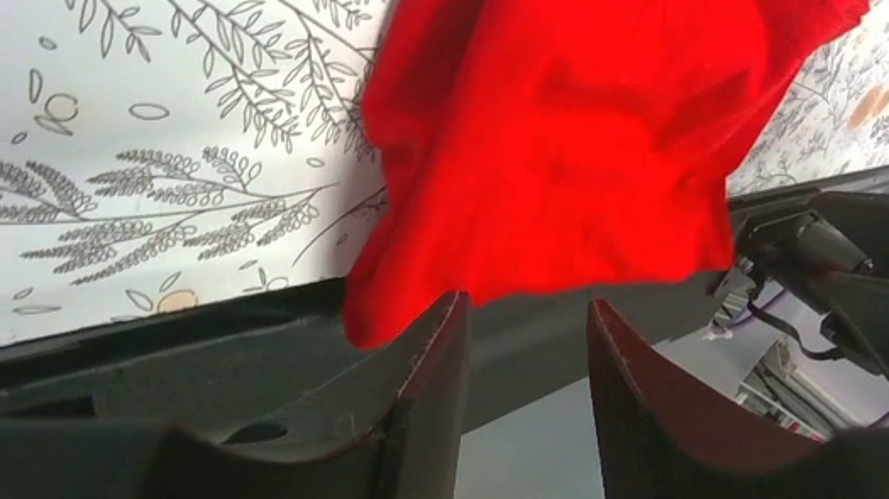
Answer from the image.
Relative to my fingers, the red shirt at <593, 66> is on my right.
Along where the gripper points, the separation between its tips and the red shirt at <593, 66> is 0.077m.
